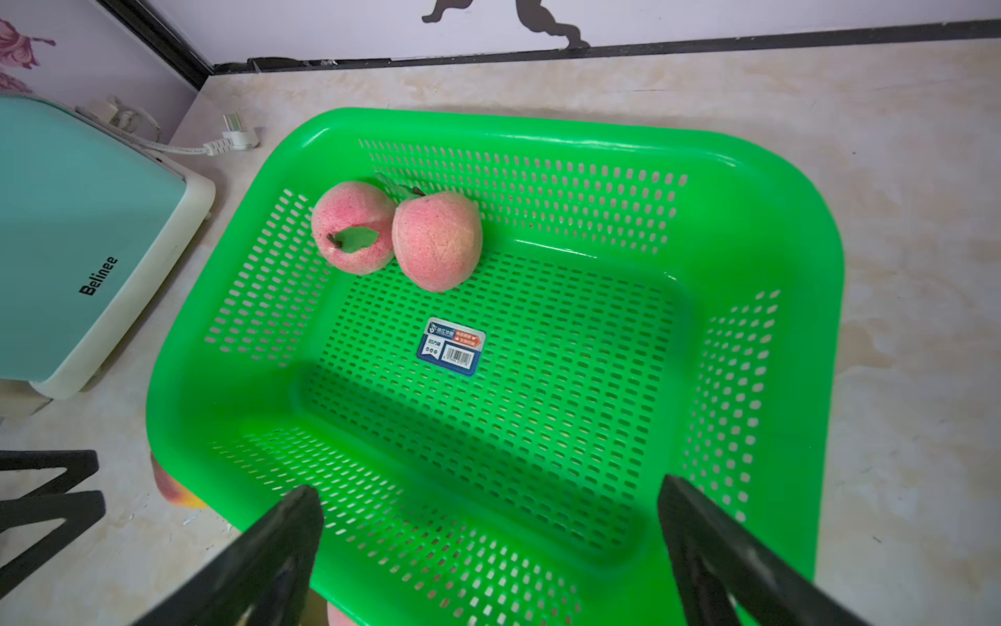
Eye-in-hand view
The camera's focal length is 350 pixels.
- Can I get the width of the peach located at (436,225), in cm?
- Around 6.8 cm
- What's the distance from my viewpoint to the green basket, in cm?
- Around 26.4 cm
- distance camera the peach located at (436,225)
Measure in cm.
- Around 25.6 cm
